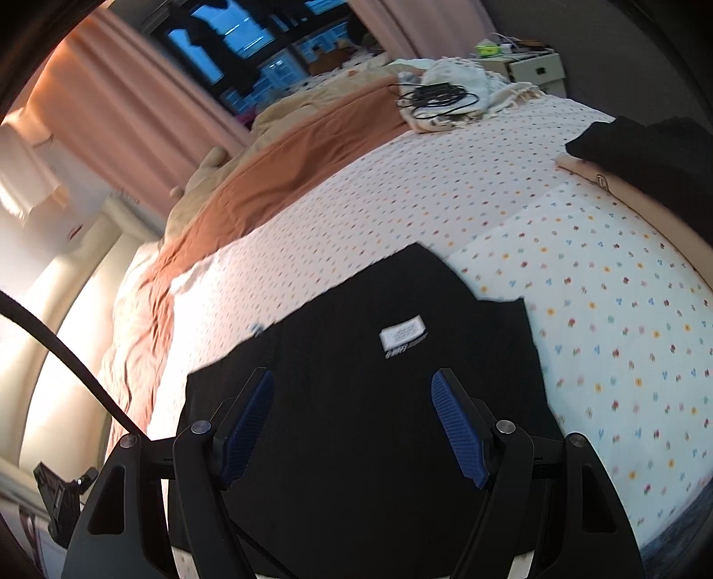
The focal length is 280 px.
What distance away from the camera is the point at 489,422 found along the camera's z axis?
70 mm

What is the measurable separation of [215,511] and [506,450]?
7.2 cm

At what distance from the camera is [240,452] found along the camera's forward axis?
6.7 cm

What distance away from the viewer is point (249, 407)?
80 mm

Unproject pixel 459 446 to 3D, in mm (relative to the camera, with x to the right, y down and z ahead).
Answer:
(34, 46, 74)

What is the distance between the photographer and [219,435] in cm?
6.4

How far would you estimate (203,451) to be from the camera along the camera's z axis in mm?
57

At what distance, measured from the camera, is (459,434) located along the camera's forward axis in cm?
7.5

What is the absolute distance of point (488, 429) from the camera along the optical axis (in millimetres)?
66

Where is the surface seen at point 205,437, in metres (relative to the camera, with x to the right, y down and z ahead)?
(-0.040, 0.038, 0.062)

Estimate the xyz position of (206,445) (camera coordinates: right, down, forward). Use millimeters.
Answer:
(-39, 39, 60)

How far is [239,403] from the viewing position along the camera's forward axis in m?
0.08

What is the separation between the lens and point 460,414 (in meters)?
0.08
